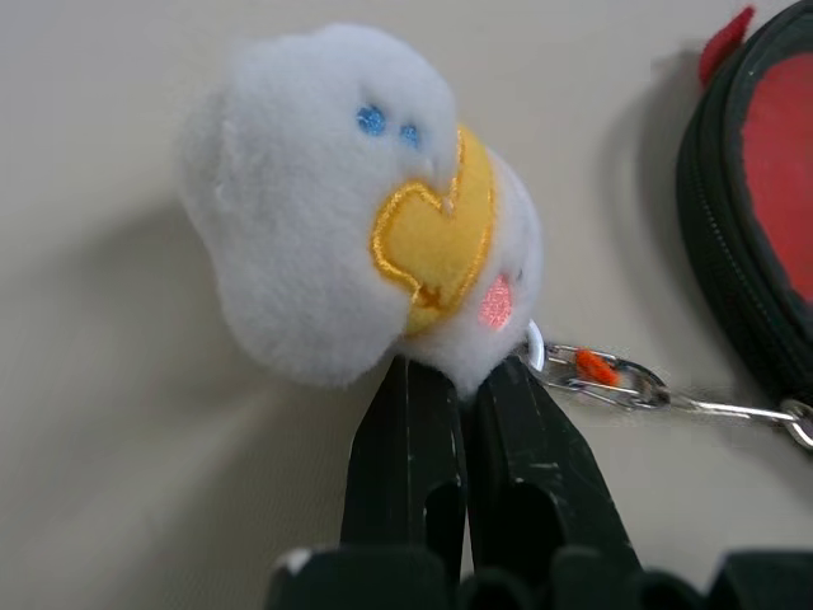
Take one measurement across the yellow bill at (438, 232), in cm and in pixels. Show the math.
Actual size ≈ 1.7 cm
Edge pixels: (397, 190), (478, 273)
Apparent size = √((478 − 397)² + (273 − 190)²) = 116 px
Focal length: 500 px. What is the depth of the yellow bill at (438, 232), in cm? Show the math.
Distance = focal length × actual size / apparent size = 500 × 1.7 / 116 = 7.3 cm
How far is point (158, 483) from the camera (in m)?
0.09
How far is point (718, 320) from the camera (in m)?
0.12
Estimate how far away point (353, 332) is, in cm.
6.5
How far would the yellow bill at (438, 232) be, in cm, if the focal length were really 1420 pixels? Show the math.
Distance = focal length × actual size / apparent size = 1420 × 1.7 / 116 = 20.8 cm
